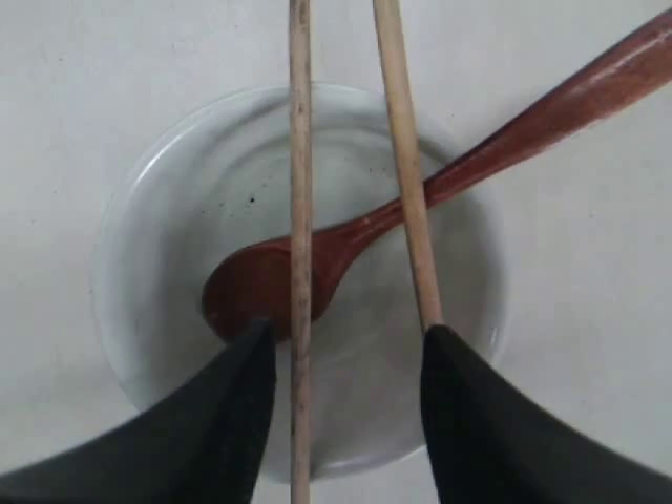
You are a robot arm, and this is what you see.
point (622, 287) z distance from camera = 22.7cm
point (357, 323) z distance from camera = 21.4cm
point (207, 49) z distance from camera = 19.6cm
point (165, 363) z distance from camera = 18.0cm
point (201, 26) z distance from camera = 19.5cm
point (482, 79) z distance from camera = 20.5cm
